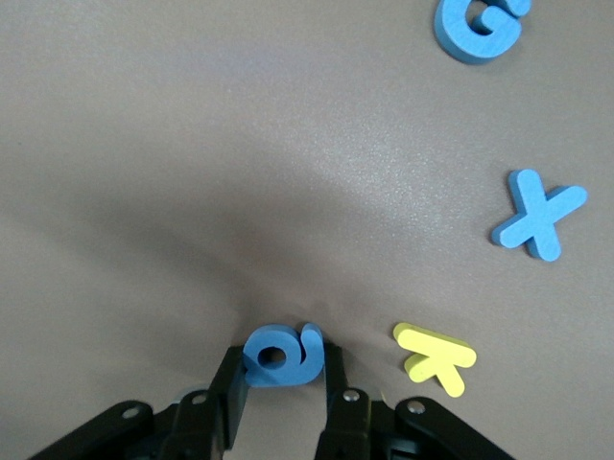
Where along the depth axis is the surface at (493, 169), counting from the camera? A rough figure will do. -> About 15 cm.
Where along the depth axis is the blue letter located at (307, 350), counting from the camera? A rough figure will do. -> About 14 cm.
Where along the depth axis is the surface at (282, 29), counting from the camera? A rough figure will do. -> About 14 cm.
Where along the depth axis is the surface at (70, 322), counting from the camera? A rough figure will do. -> About 15 cm.
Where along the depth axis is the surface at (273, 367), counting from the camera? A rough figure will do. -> About 15 cm.
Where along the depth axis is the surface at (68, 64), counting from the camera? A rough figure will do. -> About 14 cm.
